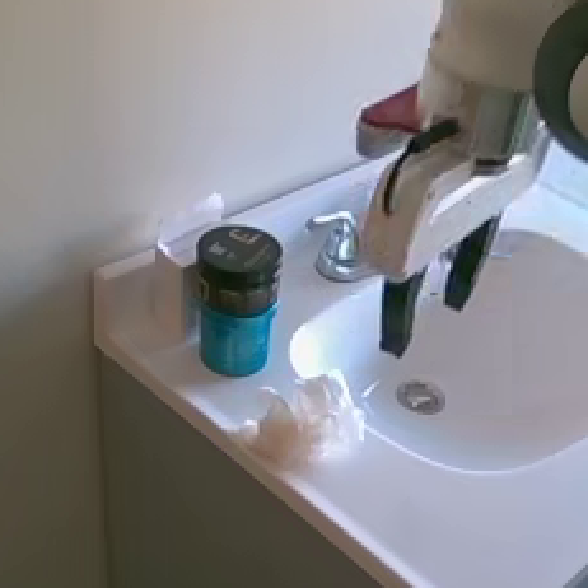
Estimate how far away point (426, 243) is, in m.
0.671
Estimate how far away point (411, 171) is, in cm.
63.0
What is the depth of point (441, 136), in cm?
63.9
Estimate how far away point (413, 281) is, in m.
0.707
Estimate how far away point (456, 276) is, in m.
0.809
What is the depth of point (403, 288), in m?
0.715
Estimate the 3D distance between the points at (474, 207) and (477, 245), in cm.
7.5
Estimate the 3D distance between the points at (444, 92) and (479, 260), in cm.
18.5
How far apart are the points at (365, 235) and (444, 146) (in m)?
0.076
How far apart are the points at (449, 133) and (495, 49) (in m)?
0.060
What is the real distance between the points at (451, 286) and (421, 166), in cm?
19.1
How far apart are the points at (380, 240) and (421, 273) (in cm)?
6.7
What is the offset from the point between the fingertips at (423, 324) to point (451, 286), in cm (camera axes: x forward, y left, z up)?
1.6, -2.4, 3.2
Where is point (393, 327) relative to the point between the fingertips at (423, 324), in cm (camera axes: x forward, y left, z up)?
-5.0, 2.6, -0.6
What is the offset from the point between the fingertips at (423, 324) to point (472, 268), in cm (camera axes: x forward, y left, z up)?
-0.5, -3.8, 4.4
